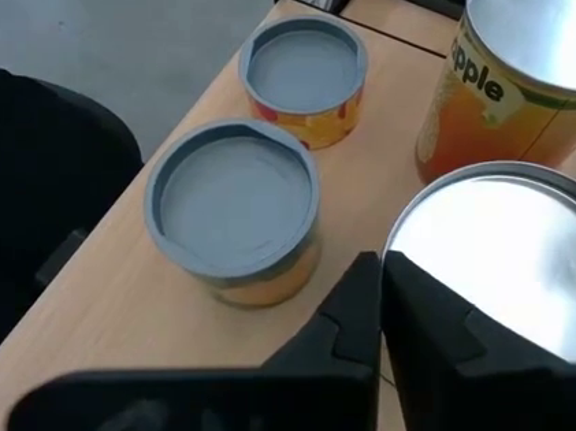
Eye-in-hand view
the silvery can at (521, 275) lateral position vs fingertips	41 mm to the right
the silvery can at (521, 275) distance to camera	129 mm
